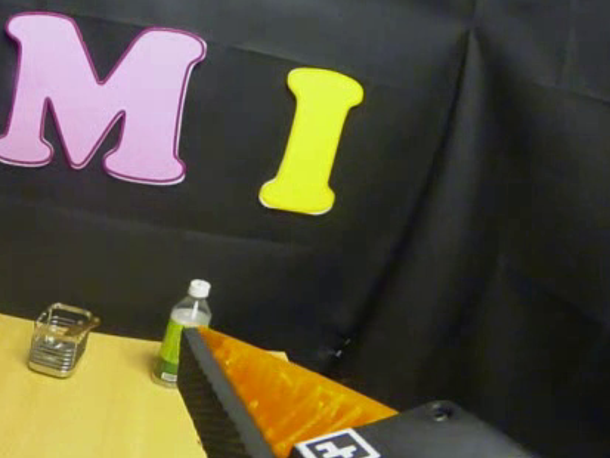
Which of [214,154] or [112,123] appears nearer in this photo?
[112,123]

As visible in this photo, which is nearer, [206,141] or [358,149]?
[206,141]

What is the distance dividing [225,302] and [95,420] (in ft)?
1.314

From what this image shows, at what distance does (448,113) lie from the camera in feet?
3.166

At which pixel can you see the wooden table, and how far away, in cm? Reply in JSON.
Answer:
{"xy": [89, 435], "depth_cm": 55.4}

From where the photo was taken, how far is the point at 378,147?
0.934 metres

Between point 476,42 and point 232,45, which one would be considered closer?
point 232,45

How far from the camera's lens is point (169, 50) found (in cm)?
74.0

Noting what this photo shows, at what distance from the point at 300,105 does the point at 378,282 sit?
45.8cm

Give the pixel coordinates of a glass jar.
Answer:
(61, 339)

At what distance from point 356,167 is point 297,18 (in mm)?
330

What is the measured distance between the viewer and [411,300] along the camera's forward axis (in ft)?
3.335

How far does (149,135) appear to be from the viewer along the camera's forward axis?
780 millimetres

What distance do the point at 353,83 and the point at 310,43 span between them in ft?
0.384

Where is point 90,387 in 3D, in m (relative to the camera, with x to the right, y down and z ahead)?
(-0.291, 0.287, 0.652)

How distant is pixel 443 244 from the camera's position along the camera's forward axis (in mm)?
994

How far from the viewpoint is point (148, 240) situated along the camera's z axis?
2.781 feet

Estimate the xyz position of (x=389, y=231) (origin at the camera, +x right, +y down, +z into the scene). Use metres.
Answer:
(0.178, 0.011, 1.008)

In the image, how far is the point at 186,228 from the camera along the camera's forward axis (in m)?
0.862
